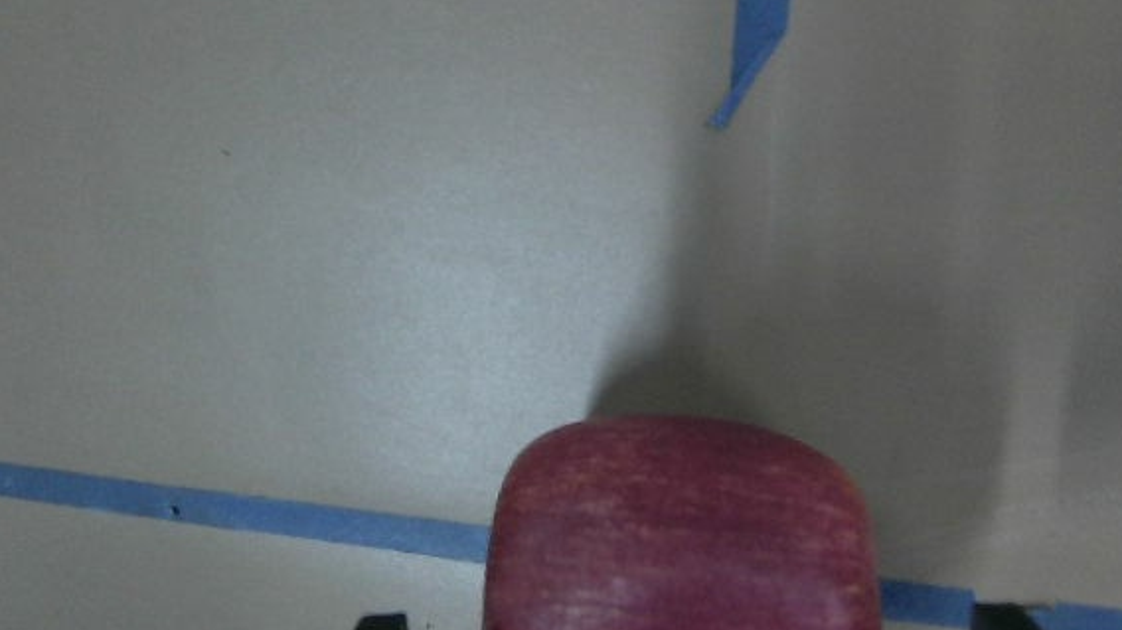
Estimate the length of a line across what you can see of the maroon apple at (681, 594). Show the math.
Actual size ≈ 6.0 cm
Edges: (486, 594), (876, 594)
Size in pixels = 876 − 486 = 390 px
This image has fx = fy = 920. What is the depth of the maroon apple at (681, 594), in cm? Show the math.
Distance = focal length × actual size ÷ size in pixels = 920 × 6.0 ÷ 390 = 14.2 cm
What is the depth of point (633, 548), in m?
0.14
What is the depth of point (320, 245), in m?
0.20
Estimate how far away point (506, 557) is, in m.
0.14
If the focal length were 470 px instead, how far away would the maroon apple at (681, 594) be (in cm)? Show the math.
Distance = focal length × actual size ÷ size in pixels = 470 × 6.0 ÷ 390 = 7.2 cm
